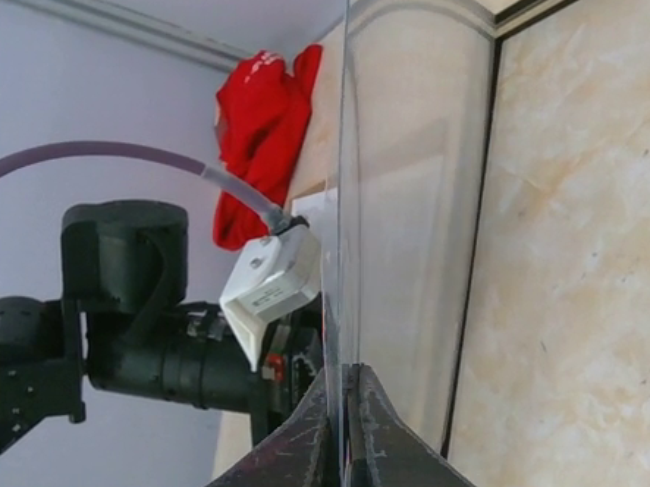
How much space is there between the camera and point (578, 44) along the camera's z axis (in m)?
0.36

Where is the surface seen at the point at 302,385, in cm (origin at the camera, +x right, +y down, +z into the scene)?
(-1.2, 8.0, 35.4)

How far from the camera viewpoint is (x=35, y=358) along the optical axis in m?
0.36

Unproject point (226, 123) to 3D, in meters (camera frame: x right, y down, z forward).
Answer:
(-0.123, -0.150, 0.828)

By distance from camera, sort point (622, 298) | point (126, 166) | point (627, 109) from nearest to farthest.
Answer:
point (622, 298), point (627, 109), point (126, 166)

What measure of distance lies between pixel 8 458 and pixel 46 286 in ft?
0.71

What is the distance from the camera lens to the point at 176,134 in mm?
909

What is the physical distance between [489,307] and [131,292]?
21.3 cm

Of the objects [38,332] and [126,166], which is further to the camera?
[126,166]

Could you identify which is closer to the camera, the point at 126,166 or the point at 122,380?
the point at 122,380

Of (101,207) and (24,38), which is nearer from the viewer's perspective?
(101,207)

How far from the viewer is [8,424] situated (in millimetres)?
364

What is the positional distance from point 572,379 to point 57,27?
2.613 ft

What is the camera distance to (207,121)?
928 mm

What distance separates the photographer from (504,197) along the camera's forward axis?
394mm

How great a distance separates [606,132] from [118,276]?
0.28 metres

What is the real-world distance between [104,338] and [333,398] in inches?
11.82

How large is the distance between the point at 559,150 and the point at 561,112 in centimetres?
2.3

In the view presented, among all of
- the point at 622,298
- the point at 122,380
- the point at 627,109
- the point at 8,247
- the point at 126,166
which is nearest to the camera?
the point at 622,298

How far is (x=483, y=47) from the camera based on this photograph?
445 mm

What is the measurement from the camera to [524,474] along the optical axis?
12.75 inches

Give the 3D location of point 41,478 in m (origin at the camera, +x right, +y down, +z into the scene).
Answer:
(-0.358, 0.299, 0.802)

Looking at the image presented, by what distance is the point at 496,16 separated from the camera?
0.44m
